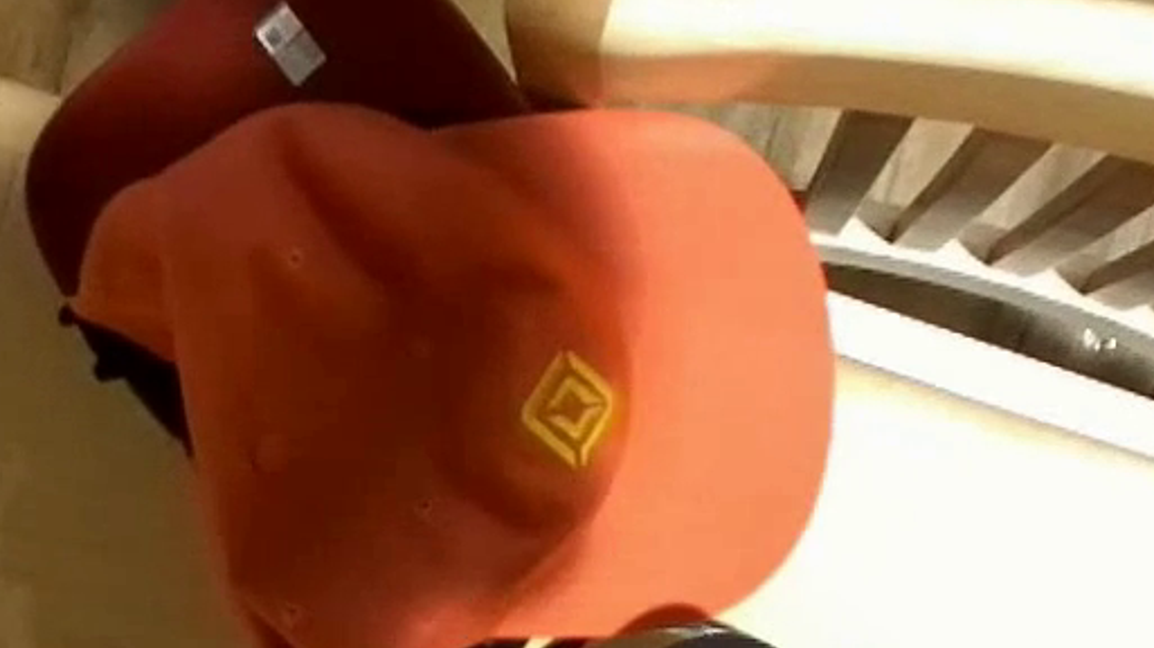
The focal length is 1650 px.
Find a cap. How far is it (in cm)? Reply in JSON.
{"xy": [487, 316], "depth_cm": 51.3}
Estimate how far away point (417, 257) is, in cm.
51.2
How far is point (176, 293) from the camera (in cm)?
49.9
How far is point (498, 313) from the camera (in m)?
0.51
